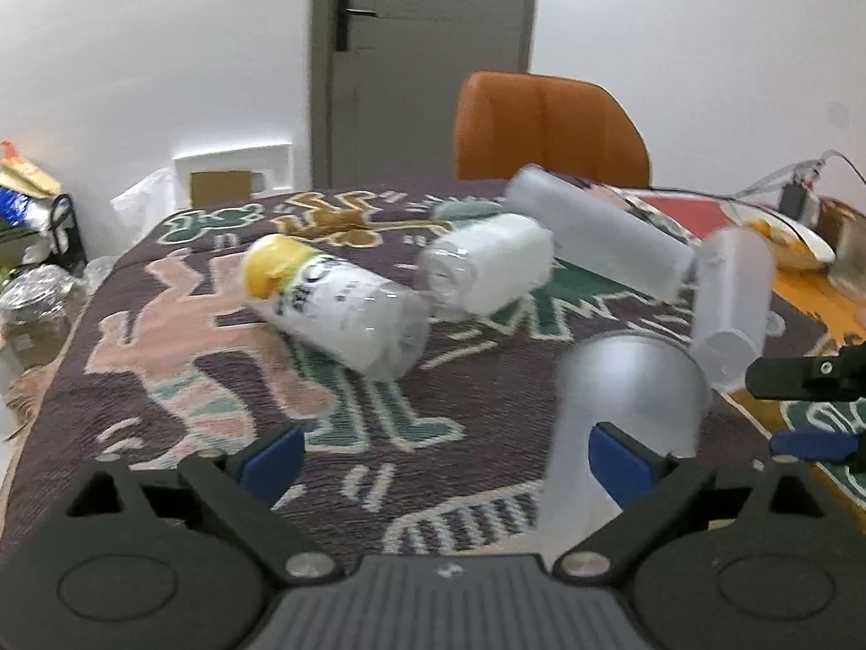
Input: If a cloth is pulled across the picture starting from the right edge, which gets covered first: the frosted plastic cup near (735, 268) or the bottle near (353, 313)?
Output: the frosted plastic cup
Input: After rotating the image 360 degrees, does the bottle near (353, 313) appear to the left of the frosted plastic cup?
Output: yes
